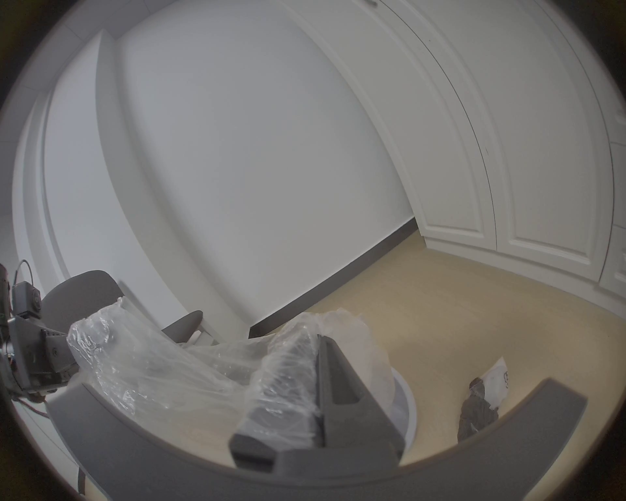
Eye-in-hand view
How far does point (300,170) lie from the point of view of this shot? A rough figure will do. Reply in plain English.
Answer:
The range from the camera to point (300,170) is 78 cm.
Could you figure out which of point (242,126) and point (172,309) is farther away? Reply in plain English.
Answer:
Of the two, point (242,126) and point (172,309), the farther is point (242,126).
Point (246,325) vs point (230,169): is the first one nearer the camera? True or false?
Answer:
False
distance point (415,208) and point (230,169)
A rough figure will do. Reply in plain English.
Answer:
Point (415,208) and point (230,169) are 90 cm apart.
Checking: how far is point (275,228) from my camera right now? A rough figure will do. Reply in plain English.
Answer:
Relative to the camera, point (275,228) sits at a depth of 81 cm.
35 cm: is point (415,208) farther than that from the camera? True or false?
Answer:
True
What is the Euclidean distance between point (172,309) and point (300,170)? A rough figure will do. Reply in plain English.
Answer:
As the crow flies, point (172,309) to point (300,170) is 82 cm.
